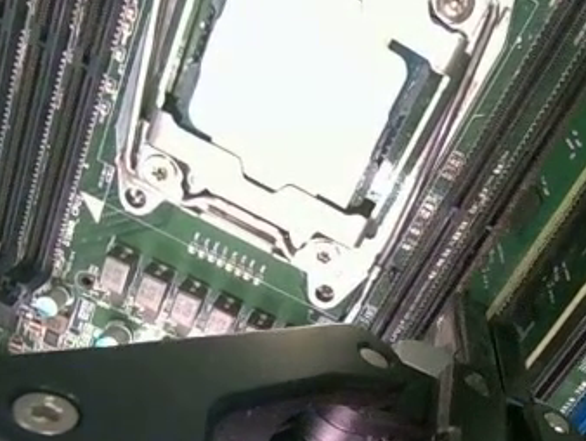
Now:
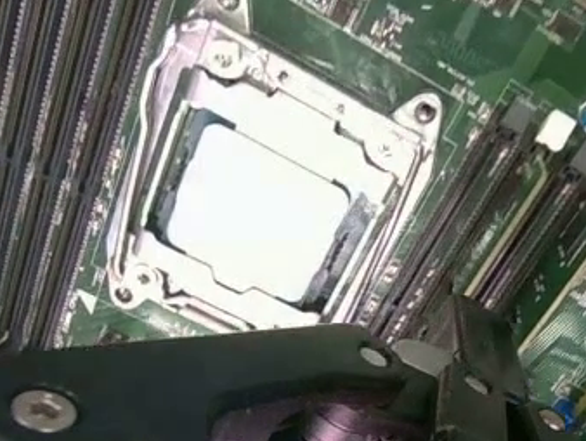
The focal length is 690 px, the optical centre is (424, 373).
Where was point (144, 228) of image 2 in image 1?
[161, 110]
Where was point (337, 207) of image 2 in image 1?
[393, 79]
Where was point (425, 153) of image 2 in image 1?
[501, 12]
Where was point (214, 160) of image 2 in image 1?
[246, 16]
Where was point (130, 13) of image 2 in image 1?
out of view
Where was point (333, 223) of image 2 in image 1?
[387, 101]
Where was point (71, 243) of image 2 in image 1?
[74, 132]
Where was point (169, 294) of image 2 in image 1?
[189, 194]
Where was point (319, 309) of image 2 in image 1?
[366, 213]
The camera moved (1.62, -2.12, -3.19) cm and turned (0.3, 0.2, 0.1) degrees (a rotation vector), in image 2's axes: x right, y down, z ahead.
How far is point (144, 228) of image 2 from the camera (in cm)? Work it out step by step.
Same point in image 1: (161, 110)
Lens distortion: small
Corrected for the turn = (161, 110) rotated by (-0.3, -0.2, -0.1) degrees = (158, 114)
Parallax in y = 114 - 228 = -114 px
Pixels from centre = 114 - 373 = -259 px
Depth = (focal length · move down - pixels from centre · move ahead) / parallax = (690 · (-2.12) - (-259) · (-3.19)) / (-114) = (-1462.8 - 826.21) / (-114) = -2289.01 / (-114) = 20.1 cm
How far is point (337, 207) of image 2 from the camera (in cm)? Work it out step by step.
Same point in image 1: (393, 79)
Lens distortion: small
Corrected for the turn = (393, 79) rotated by (-0.3, -0.2, -0.1) degrees = (390, 83)
Parallax in y = 83 - 207 = -124 px
Pixels from centre = 83 - 373 = -290 px
Depth = (focal length · move down - pixels from centre · move ahead) / parallax = (690 · (-2.12) - (-290) · (-3.19)) / (-124) = (-1462.8 - 925.1) / (-124) = -2387.9 / (-124) = 19.3 cm
